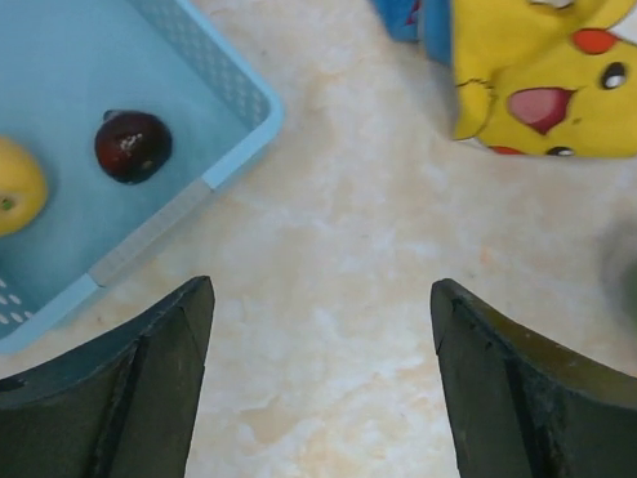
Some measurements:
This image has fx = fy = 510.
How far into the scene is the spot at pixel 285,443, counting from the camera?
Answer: 34.3 centimeters.
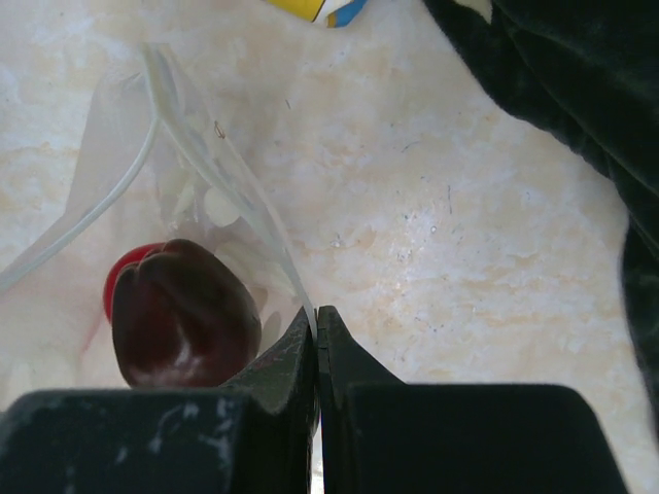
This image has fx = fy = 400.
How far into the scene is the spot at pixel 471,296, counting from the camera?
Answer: 35.9 centimeters.
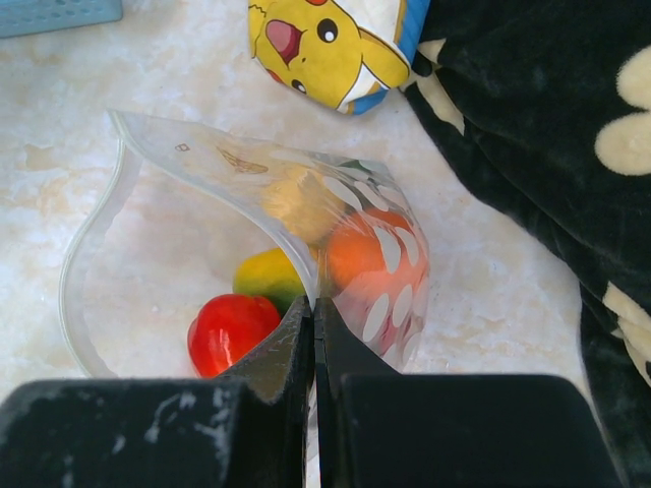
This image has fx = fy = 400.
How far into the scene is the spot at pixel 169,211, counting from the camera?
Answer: 40.0 centimeters.
